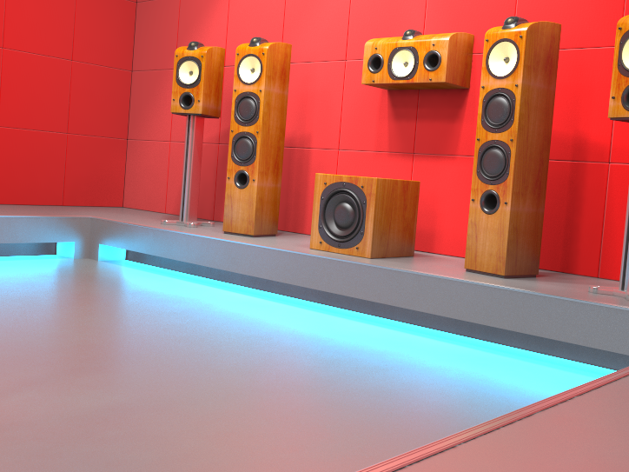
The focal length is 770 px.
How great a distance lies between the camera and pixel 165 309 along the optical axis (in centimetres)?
319

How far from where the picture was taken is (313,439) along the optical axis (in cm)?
178

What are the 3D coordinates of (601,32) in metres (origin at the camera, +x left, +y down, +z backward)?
(-1.25, -0.89, -3.36)

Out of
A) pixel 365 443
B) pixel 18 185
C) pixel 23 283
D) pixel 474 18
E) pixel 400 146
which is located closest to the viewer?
pixel 365 443

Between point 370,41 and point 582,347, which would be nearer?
point 582,347

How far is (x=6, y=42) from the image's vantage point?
482 cm

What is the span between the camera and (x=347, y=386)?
2.25 m

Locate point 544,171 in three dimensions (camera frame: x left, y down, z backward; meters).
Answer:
(-0.94, -0.26, -3.18)

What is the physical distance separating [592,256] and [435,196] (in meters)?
0.84

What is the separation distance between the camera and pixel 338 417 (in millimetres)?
1959

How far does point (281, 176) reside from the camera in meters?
4.18

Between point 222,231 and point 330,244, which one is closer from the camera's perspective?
point 330,244

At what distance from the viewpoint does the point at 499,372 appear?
8.48 ft

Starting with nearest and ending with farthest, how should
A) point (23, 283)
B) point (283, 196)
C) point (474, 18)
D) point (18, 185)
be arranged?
point (23, 283)
point (474, 18)
point (283, 196)
point (18, 185)

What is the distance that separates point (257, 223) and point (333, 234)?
61cm

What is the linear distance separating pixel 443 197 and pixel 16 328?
215 cm

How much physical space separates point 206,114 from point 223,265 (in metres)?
1.03

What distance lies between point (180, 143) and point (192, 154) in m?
0.86

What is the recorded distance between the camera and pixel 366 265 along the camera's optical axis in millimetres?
3220

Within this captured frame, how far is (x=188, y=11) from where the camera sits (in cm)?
515

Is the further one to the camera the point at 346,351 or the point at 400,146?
the point at 400,146

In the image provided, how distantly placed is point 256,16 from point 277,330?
2.49 m

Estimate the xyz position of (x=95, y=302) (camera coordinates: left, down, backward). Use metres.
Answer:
(0.92, 0.28, -3.21)
